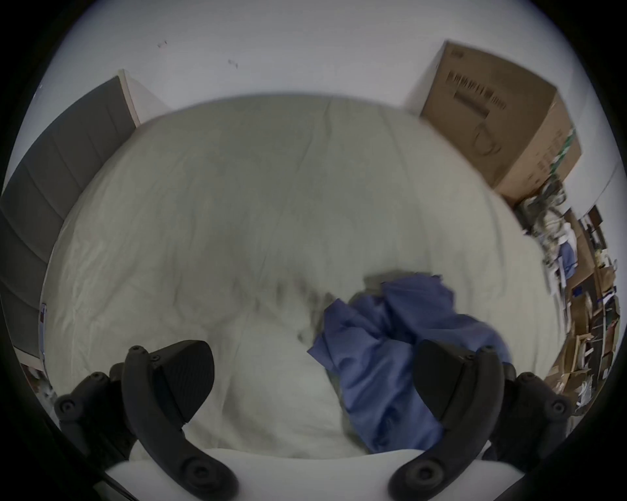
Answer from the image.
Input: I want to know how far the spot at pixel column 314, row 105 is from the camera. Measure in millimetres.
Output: About 479 millimetres
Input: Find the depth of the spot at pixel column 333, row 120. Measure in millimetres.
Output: About 421 millimetres
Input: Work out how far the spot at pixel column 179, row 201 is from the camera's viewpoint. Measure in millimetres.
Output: About 240 millimetres
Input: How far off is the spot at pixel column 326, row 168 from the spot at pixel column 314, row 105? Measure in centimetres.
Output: About 37.1 centimetres
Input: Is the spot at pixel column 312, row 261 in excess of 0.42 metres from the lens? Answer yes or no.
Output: No
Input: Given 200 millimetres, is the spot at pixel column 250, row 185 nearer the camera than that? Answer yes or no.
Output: No
